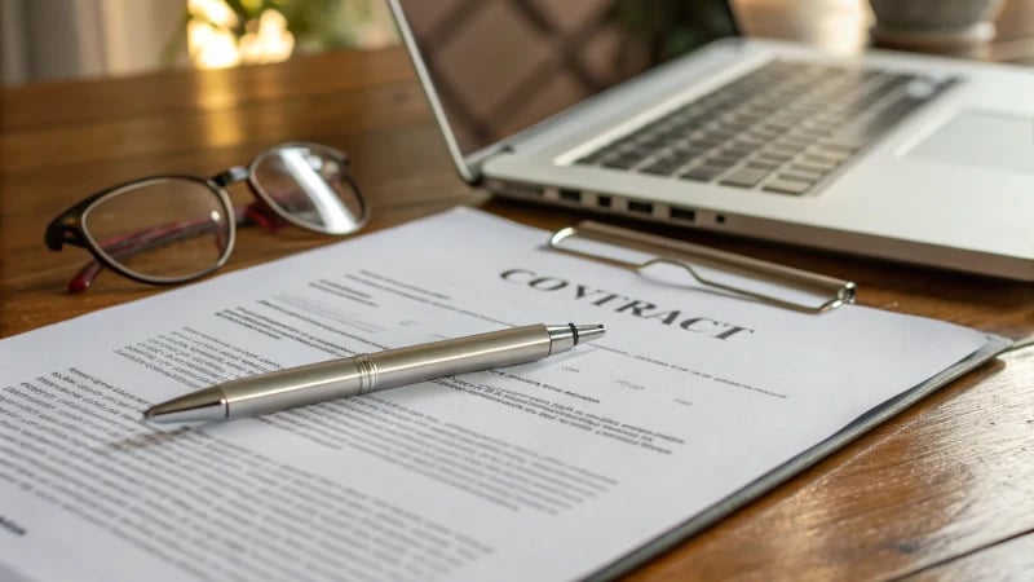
[request] Determine the physical width of the silver pen at (369, 374).
[reply] ~1.1 cm.
[request] Kindly provide the distance between the eyeglass lens at (162, 228) and the eyeglass frame at (217, 185).
[reply] ~2.7 cm.
[request] Tell which is farther away: the silver pen at (369, 374) or the laptop keyboard at (773, 126).
[reply] The laptop keyboard.
[request] Regardless of distance from the camera, is the eyeglass lens at (162, 228) or the silver pen at (369, 374) bigger?
[reply] The silver pen.
